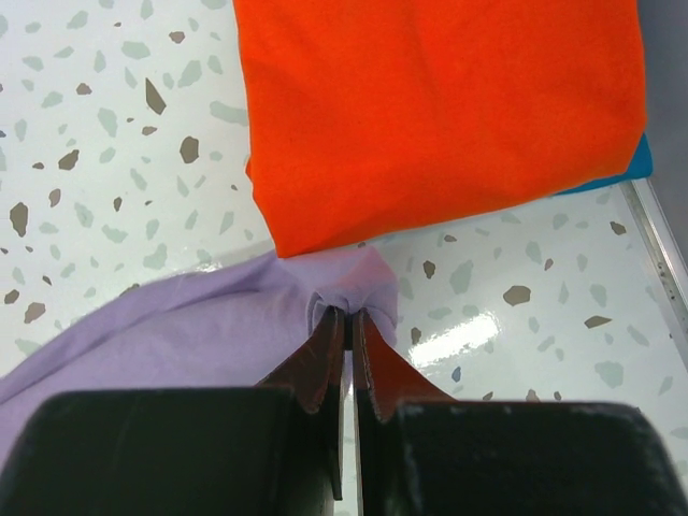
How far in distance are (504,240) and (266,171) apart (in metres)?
0.170

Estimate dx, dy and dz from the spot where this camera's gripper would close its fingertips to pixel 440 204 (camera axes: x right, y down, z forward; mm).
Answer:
(49, -51, 83)

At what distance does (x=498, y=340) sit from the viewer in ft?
0.989

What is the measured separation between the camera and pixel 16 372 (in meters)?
0.311

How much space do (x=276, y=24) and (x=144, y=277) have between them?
0.197m

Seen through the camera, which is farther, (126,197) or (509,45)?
(126,197)

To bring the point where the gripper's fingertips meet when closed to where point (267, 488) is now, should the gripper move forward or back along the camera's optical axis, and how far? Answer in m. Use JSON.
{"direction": "back", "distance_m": 0.117}

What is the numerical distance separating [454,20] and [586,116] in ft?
0.277

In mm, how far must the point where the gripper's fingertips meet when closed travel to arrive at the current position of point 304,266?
119

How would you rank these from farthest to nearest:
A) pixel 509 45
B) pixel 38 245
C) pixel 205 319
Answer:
pixel 38 245 → pixel 205 319 → pixel 509 45

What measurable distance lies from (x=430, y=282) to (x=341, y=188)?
0.362 feet

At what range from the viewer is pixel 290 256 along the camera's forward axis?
25.5 cm

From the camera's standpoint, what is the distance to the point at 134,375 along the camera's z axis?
295mm

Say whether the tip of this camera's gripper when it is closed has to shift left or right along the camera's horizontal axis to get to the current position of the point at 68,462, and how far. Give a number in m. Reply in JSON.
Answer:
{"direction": "left", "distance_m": 0.019}

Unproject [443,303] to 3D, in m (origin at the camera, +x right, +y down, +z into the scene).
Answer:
(0.065, 0.028, 0.301)

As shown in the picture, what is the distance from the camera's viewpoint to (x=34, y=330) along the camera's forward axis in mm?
317

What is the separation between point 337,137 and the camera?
0.227 meters

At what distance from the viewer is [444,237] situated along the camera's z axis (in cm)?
29.8

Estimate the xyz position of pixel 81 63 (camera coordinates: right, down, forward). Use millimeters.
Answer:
(-195, -144, 301)

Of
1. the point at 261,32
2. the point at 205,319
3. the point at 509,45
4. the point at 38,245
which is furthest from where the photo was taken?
the point at 38,245

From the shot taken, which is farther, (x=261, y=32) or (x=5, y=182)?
(x=5, y=182)

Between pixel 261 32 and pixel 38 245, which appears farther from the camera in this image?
pixel 38 245

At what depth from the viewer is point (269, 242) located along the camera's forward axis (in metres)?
0.304

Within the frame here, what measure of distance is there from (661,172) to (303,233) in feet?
0.809

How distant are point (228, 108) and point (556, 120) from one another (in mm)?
213

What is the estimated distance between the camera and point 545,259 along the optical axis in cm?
29.6

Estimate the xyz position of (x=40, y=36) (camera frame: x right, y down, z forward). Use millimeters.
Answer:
(-224, -164, 300)
